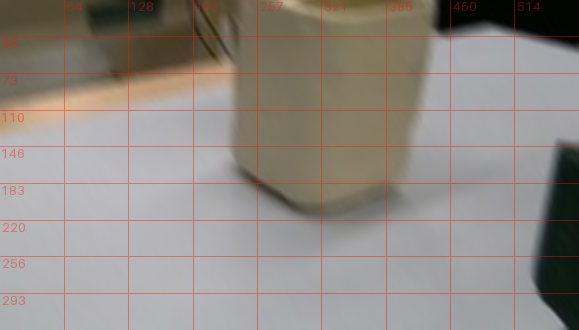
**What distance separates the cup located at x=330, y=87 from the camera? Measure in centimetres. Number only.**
31.0

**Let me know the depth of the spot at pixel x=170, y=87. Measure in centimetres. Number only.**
55.0

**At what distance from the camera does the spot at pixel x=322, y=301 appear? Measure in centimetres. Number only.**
28.5

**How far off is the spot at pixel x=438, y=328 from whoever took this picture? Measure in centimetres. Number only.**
28.0

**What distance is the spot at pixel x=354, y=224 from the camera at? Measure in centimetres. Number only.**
34.4

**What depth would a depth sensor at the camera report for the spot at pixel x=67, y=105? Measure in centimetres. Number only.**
49.3

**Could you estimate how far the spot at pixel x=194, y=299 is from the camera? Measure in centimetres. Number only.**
27.6

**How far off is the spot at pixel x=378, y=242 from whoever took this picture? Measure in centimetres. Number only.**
33.1

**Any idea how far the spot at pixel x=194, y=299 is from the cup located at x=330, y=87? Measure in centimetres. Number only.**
11.6

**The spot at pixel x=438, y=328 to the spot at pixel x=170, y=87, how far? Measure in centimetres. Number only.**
34.2

